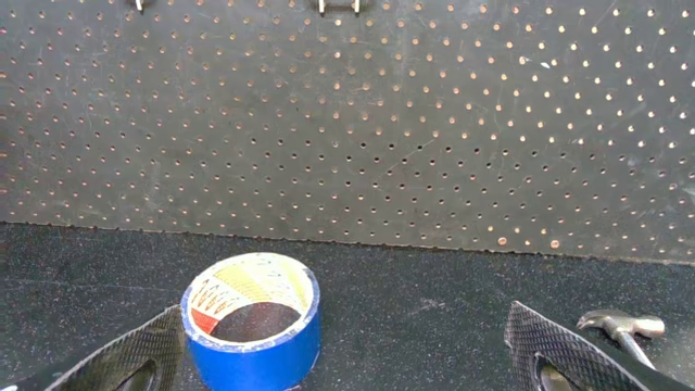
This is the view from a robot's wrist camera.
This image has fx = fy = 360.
Operator: how far the tape roll seen at (x=252, y=319) from the hammer seen at (x=623, y=325)
[centimeters]
Robot: approx 28.5 centimetres
Operator: I'd like the distance from the camera to the hammer seen at (x=623, y=325). [centimeters]
Robot: It's roughly 26.7 centimetres from the lens.
Operator: is the camera less than 20 centimetres away from the tape roll seen at (x=252, y=319)
Robot: No.
Operator: Please compare pixel (x=167, y=338) and pixel (x=244, y=133) and say which is nearer to the camera.
Robot: Pixel (x=167, y=338), I think.
